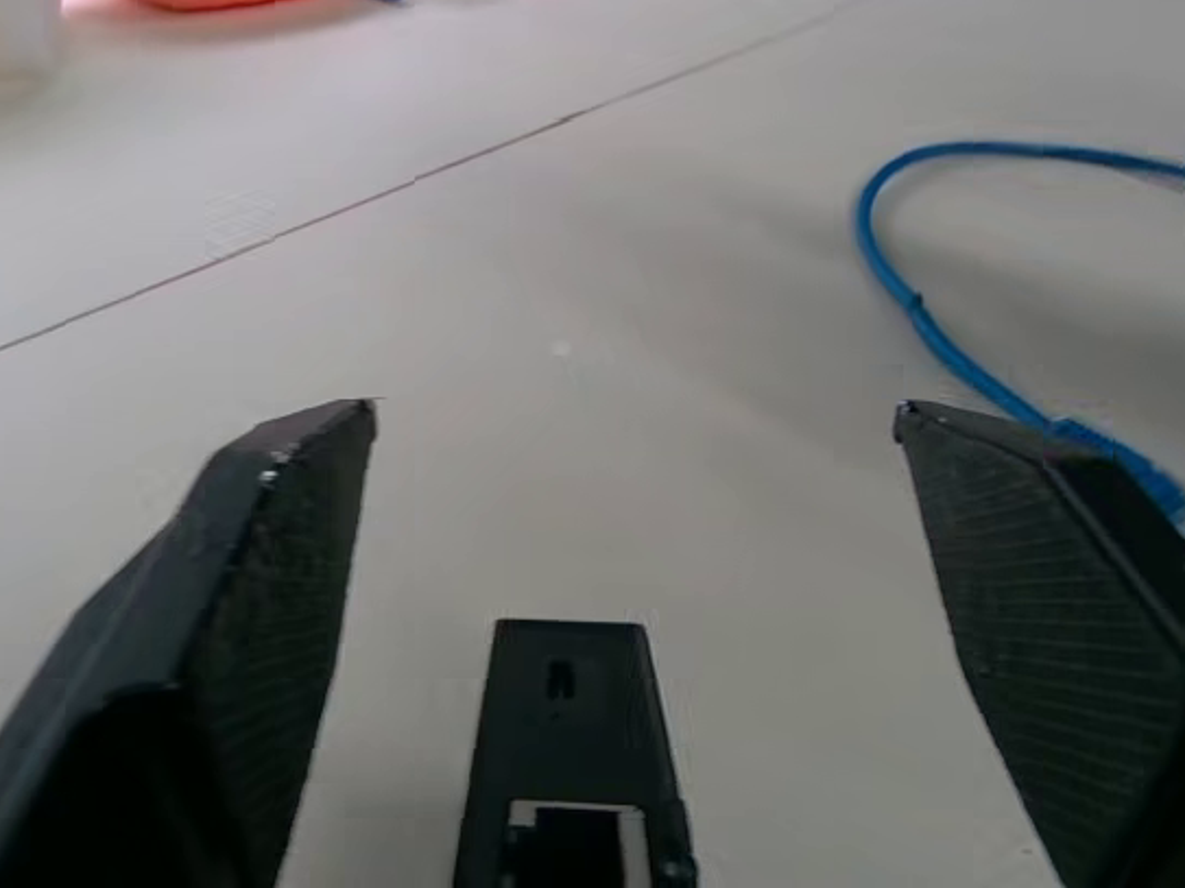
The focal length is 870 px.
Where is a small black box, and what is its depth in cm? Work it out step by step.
Position in the image: (572, 756)
Endpoints: (474, 753), (671, 753)
Apparent size = 671 - 474 = 197 px
Real size ≈ 2.4 cm
Distance from the camera = focal length · real size / apparent size = 870 · 2.4 / 197 = 10.6 cm
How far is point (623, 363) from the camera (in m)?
0.222
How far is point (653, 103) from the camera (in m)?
0.377
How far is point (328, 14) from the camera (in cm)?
48.1
